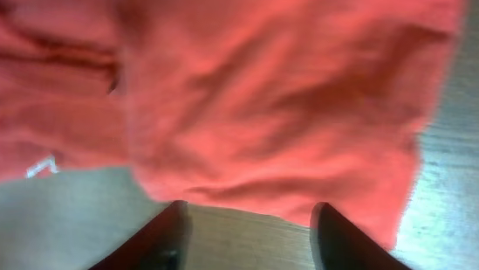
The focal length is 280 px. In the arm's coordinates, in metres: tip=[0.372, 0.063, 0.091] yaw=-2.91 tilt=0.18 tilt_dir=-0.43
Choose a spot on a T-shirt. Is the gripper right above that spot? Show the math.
T-shirt: pixel (233, 72)
Spot straight below the gripper: (269, 126)
Offset right in the picture ≈ -0.023 m
Offset up in the picture ≈ 0.031 m
Picture right, in the arm's axes = (cos(yaw), sin(yaw)) = (cos(-2.91), sin(-2.91)) = (-0.973, -0.230)
Picture up, in the arm's axes = (-sin(yaw), cos(yaw)) = (0.230, -0.973)
Move = offset right × picture right + offset up × picture up = -0.023 × (-0.973, -0.230) + 0.031 × (0.230, -0.973) = (0.030, -0.025) m
Goal = tip + move = (0.372, 0.063) + (0.030, -0.025) = (0.402, 0.038) m
Distance to move = √(0.030² + (-0.025)²) = 0.039 m
Lined up (within 0.02 m)? 0.039 ≥ 0.02, so no
